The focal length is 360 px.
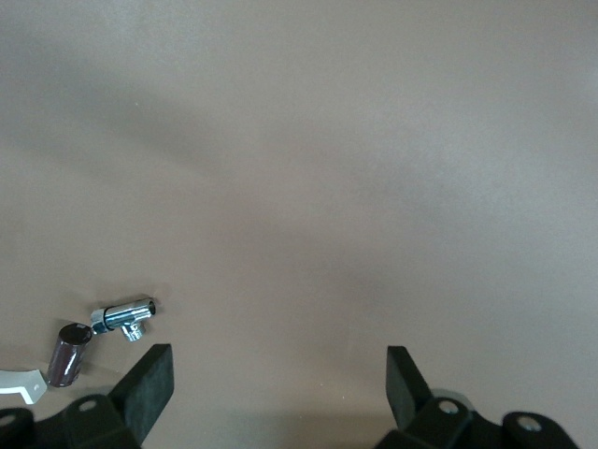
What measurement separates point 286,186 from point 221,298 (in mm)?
137

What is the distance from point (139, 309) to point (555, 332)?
0.471 metres

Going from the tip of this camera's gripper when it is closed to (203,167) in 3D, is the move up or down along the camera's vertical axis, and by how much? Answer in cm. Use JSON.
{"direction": "up", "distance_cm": 11.6}

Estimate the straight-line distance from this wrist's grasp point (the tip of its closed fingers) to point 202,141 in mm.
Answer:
217

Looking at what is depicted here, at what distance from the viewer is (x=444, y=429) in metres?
0.094

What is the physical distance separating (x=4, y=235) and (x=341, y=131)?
0.323 metres

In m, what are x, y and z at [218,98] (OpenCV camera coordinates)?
(-0.070, -0.108, 0.301)

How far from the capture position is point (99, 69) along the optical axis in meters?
0.286

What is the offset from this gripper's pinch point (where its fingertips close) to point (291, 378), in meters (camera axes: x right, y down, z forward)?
(-0.001, 0.113, 0.260)

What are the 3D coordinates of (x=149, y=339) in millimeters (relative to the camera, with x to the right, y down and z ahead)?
(-164, 119, 387)

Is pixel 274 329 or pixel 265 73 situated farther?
pixel 274 329

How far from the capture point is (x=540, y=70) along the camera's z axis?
1.026 ft

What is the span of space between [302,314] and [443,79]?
0.265 metres

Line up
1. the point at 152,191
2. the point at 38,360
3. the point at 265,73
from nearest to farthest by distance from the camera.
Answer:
the point at 265,73
the point at 152,191
the point at 38,360

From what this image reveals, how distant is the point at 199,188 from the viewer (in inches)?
12.95

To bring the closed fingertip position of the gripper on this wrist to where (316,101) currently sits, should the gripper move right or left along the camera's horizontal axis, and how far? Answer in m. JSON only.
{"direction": "right", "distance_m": 0.023}

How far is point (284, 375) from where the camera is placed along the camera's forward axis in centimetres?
42.1

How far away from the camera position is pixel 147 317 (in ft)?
1.172

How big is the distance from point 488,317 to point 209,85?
38.1cm

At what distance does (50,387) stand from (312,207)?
14.01 inches

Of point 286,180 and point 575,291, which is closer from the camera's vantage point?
point 286,180

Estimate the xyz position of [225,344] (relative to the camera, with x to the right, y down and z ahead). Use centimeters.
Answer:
(-8.4, 12.8, 39.8)

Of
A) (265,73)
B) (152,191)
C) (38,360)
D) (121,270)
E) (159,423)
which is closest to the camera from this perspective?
(265,73)

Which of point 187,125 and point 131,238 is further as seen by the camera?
point 131,238

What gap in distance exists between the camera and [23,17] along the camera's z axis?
270 millimetres

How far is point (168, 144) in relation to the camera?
312 millimetres

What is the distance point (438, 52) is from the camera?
0.301 meters
